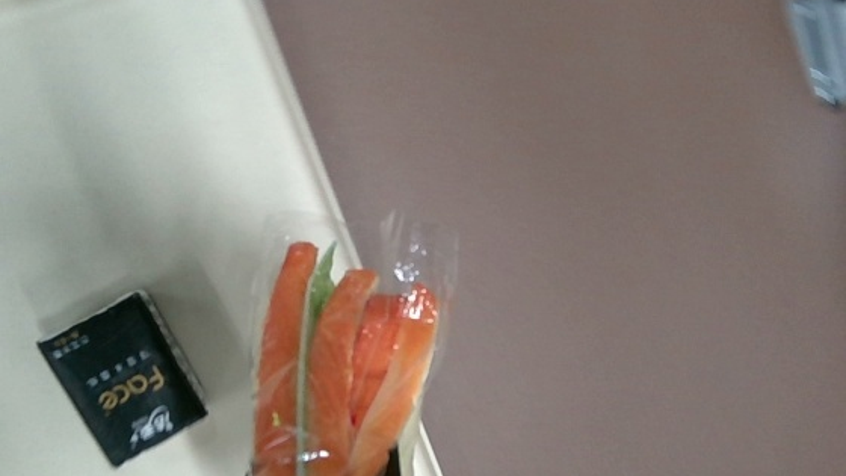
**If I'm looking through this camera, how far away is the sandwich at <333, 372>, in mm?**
136 millimeters

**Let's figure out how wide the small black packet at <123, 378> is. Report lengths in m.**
0.055 meters

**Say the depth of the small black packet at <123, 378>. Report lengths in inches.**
11.3 inches

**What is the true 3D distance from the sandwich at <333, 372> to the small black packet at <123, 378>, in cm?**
19.3 centimeters

